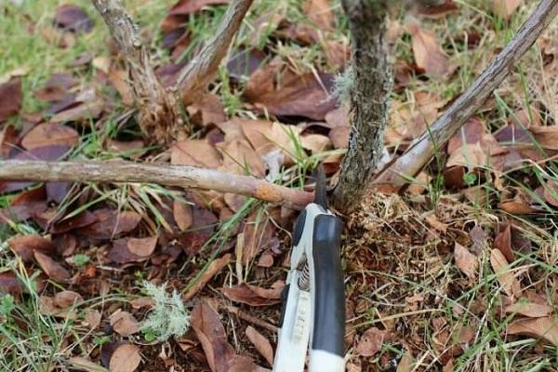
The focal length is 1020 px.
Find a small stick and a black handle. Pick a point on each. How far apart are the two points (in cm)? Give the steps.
Small stick: pixel (250, 318), depth: about 90.7 cm
Black handle: pixel (328, 285), depth: about 73.7 cm
Offset across the image: about 7.6 cm
Depth offset = 90.7 - 73.7 = 17.0 cm
Straight-line distance = sqrt(offset across the image^2 + depth offset^2) = sqrt(7.6^2 + 17.0^2) = 18.6 cm
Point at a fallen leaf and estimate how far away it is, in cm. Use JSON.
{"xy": [292, 94], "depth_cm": 106.1}
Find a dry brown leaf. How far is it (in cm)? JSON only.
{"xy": [253, 295], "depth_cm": 91.0}
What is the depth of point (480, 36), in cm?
110.6
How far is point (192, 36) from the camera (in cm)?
116.5
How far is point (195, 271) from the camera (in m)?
0.948
